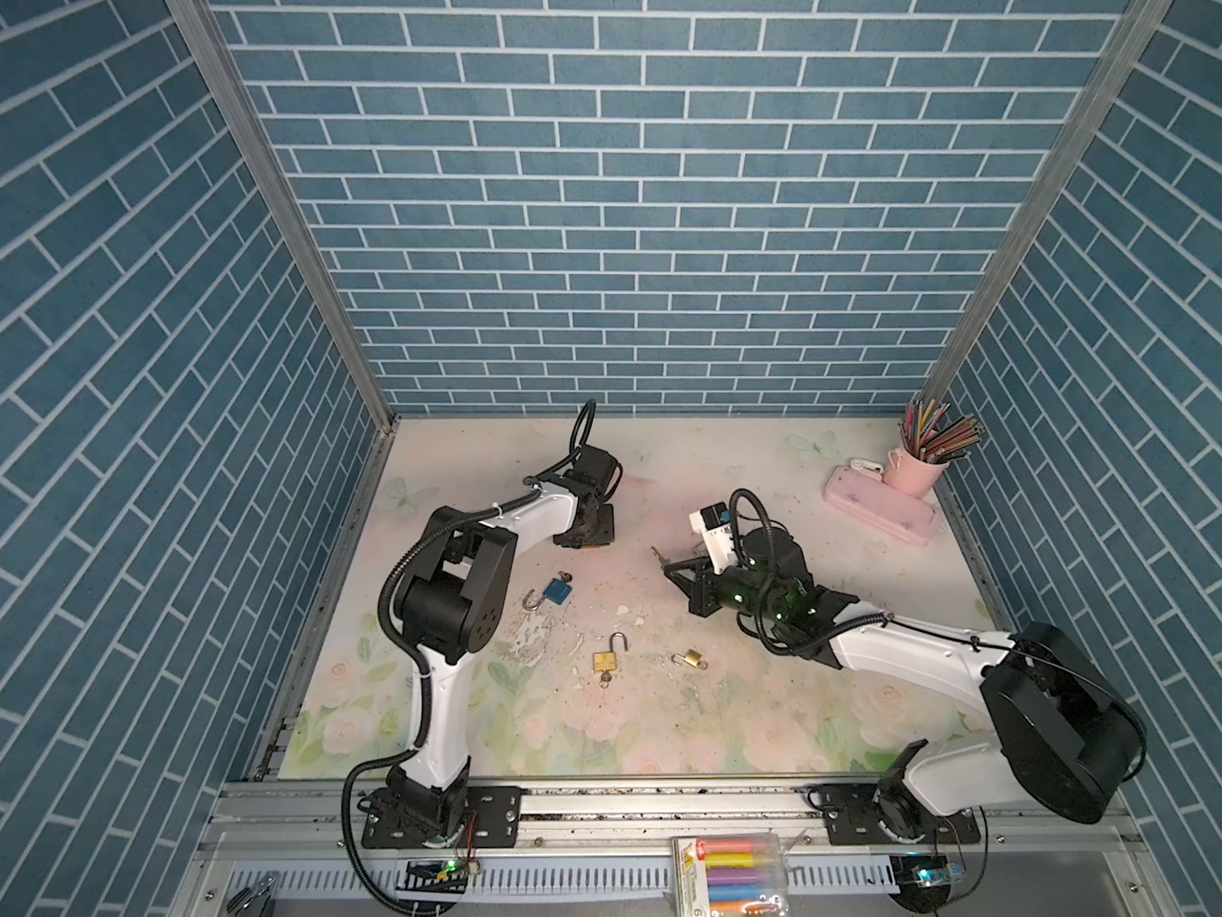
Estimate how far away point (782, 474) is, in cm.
114.0
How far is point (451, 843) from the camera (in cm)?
72.4
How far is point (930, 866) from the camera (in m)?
0.73
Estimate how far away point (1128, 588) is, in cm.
75.2
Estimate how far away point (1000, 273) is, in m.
0.99
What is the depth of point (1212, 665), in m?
0.64
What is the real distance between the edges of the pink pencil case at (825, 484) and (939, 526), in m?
0.21
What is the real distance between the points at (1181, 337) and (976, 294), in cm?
39.8
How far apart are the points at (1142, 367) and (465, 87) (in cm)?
98.4
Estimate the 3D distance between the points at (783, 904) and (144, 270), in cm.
106.2
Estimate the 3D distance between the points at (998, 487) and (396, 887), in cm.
112.7
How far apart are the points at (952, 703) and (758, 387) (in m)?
0.68
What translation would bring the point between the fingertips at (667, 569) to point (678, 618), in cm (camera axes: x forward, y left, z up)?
9.6, -2.5, -9.9
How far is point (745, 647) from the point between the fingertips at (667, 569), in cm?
20.0
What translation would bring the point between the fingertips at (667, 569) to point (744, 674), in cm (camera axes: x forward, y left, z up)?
3.6, -12.3, -17.0
